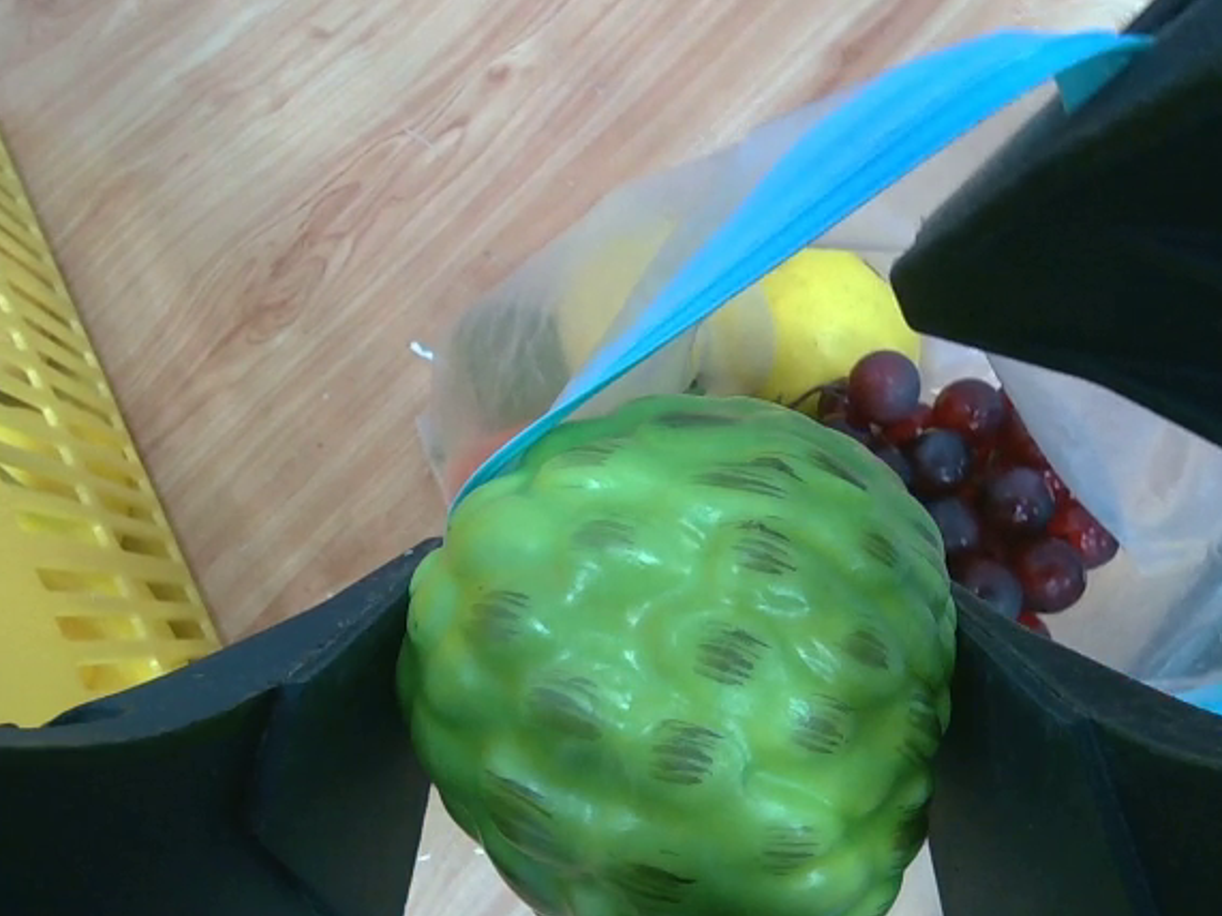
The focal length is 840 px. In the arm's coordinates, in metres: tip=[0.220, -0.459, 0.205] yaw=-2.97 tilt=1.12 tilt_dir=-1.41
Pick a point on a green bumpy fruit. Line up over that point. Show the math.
Green bumpy fruit: pixel (677, 664)
Where the gripper would land: (678, 573)
Error right in the image ≈ 0.000 m
Error up in the image ≈ -0.017 m
Image right, in the arm's axes = (cos(yaw), sin(yaw)) = (cos(-2.97), sin(-2.97)) = (-0.985, -0.171)
Image up, in the arm's axes = (-sin(yaw), cos(yaw)) = (0.171, -0.985)
Move = error right × image right + error up × image up = 0.000 × (-0.985, -0.171) + (-0.017) × (0.171, -0.985) = (-0.003, 0.017) m
New position = tip + move = (0.220, -0.459) + (-0.003, 0.017) = (0.217, -0.442) m
Length of the move = √((-0.003)² + 0.017²) = 0.017 m
Lined up before the move (within 0.02 m)? 0.017 < 0.02, so yes
